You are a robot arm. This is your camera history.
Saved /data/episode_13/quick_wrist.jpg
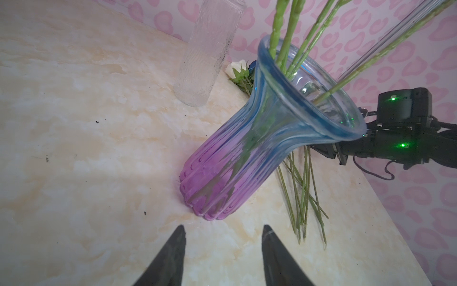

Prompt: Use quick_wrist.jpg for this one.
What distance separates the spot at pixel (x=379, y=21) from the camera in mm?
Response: around 586 millimetres

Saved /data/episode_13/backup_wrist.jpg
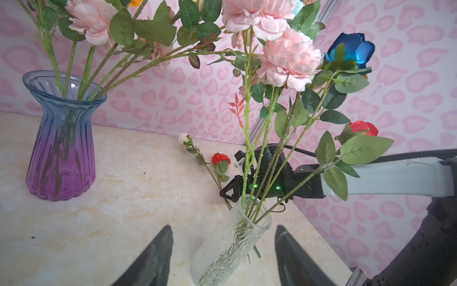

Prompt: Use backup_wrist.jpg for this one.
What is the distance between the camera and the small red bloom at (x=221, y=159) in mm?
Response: around 673 millimetres

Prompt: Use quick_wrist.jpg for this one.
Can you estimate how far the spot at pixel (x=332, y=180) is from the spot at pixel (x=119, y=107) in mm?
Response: around 576 millimetres

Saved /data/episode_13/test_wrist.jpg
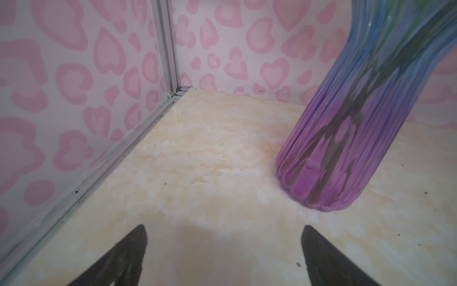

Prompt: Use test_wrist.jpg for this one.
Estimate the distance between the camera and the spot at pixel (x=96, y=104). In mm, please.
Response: around 291 millimetres

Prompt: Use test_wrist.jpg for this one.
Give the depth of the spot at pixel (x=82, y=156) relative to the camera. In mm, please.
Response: around 282 millimetres

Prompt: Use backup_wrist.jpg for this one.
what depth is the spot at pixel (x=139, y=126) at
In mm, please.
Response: around 656 millimetres

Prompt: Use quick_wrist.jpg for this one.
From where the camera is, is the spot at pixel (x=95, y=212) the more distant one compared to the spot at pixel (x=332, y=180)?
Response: no

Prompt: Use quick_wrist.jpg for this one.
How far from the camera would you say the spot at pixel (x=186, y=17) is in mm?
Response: around 491 millimetres

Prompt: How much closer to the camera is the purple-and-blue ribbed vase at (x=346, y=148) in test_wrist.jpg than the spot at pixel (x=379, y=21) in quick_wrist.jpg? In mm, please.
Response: 426 millimetres

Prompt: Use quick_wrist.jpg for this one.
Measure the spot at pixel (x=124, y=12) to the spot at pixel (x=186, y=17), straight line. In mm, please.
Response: around 172 millimetres

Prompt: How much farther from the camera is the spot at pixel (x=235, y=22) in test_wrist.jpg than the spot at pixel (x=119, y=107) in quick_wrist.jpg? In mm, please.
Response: 101 millimetres

